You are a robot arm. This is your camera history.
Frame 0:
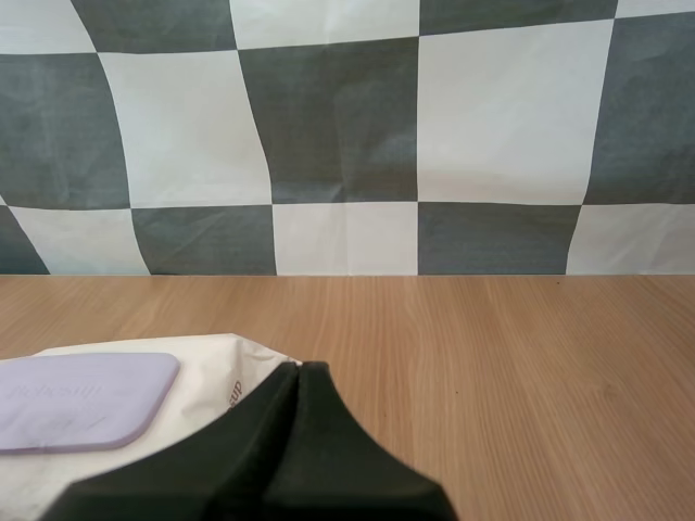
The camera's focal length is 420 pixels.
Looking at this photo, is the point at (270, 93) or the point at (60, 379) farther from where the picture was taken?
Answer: the point at (270, 93)
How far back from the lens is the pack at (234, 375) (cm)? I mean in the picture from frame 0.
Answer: 24.4 cm
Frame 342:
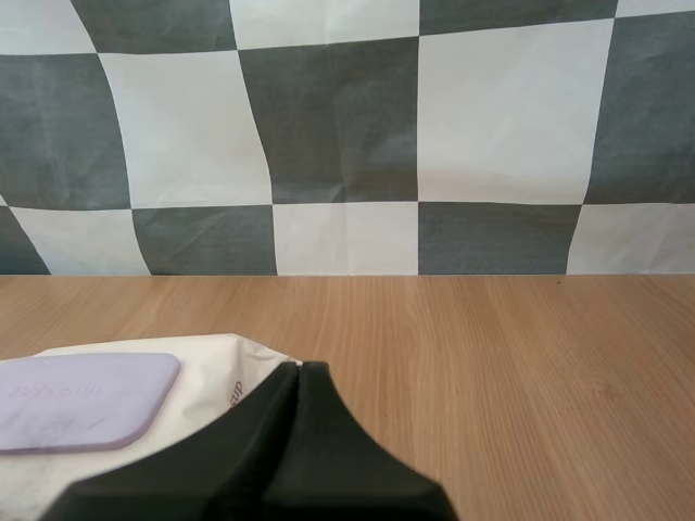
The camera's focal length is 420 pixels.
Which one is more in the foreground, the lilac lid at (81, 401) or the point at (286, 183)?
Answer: the lilac lid at (81, 401)
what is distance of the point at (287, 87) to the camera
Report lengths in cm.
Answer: 37.7 cm
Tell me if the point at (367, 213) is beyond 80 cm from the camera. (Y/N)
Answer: N
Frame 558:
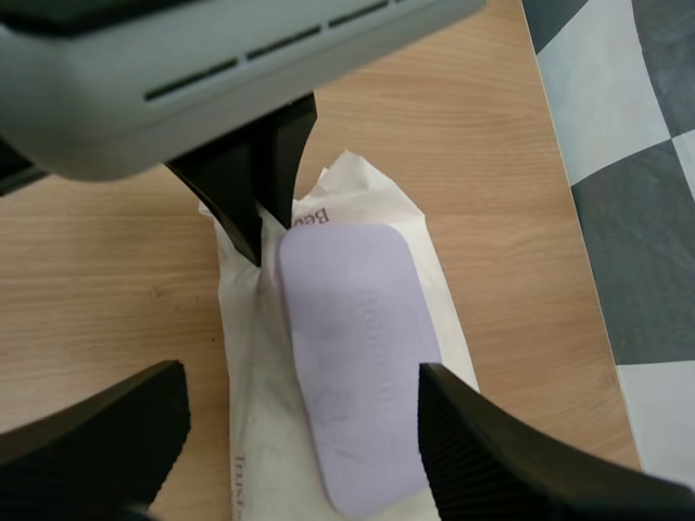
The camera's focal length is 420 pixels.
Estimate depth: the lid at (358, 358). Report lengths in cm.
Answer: 17.3 cm
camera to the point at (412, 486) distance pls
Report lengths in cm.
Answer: 17.5 cm
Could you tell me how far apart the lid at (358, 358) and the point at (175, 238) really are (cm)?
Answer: 12.9 cm
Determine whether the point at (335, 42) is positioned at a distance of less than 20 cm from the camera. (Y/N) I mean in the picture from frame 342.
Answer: N
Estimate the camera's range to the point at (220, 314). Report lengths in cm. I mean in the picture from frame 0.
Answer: 41.1 cm
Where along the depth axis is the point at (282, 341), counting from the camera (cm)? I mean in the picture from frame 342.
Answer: 37.2 cm
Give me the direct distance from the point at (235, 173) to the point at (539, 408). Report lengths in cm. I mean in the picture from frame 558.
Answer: 26.3 cm
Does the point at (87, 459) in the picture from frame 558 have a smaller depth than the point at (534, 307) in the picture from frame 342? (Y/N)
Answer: Y
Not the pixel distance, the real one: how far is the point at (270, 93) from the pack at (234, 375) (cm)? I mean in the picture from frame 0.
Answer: 26.0 cm
